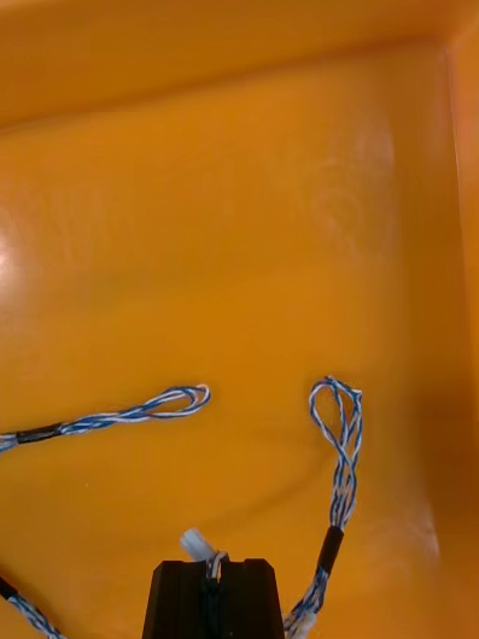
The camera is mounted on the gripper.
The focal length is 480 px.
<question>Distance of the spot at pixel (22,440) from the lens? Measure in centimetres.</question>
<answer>About 18.5 centimetres.</answer>
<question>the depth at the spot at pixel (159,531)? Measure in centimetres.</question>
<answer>Its depth is about 19.8 centimetres.</answer>
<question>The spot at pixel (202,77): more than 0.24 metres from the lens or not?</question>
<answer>No.</answer>
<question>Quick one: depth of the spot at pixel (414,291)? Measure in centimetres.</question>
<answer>The spot at pixel (414,291) sits about 18.9 centimetres away.</answer>
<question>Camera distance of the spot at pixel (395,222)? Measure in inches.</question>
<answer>It's roughly 7.3 inches from the lens.</answer>
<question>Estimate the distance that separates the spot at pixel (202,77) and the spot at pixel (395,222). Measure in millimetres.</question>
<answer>approx 88 millimetres</answer>
